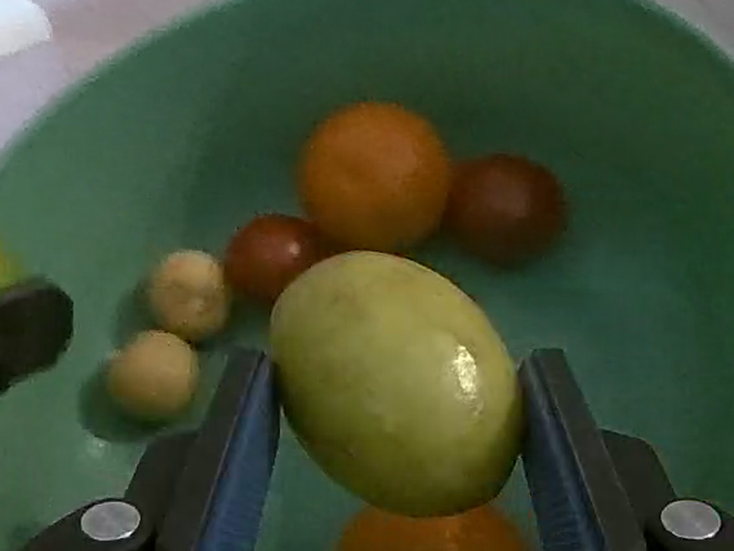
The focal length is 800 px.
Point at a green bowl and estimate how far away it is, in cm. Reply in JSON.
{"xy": [694, 292], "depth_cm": 18.4}
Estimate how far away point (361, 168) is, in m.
0.222
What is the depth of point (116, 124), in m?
0.220
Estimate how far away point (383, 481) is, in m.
0.105
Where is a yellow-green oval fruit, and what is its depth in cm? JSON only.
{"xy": [400, 385], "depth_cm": 10.6}
